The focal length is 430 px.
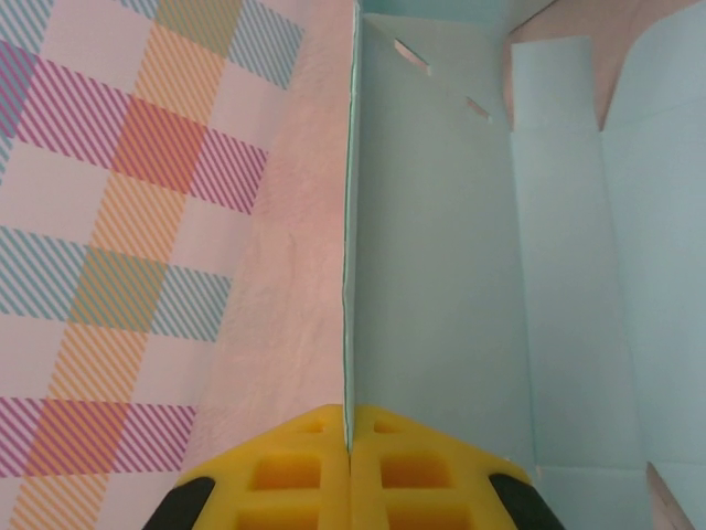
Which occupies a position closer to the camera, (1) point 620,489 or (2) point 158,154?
(1) point 620,489

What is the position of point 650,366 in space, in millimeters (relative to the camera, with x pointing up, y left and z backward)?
(-39, -118, -166)

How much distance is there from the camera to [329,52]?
48.7cm

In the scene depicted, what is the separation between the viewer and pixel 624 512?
6.23 inches

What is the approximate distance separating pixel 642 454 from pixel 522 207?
108 mm

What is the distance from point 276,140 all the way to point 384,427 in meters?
0.513

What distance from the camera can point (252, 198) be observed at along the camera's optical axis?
22.60 inches

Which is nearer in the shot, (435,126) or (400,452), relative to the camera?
(400,452)

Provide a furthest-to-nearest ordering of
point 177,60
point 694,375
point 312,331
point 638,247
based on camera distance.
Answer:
point 177,60
point 312,331
point 638,247
point 694,375

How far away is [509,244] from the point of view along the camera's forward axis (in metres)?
0.187

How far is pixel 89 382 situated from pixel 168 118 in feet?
1.050

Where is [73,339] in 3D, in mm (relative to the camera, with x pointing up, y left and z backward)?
(-82, 307, -482)

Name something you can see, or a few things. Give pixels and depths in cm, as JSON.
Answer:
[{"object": "paper box", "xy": [441, 277], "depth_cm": 15.5}]

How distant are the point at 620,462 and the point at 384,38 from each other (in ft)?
0.607

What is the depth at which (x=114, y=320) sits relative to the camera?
0.502 meters

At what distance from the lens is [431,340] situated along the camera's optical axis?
14.3 centimetres

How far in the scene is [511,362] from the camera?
171 mm

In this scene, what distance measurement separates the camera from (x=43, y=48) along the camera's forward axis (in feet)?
1.426
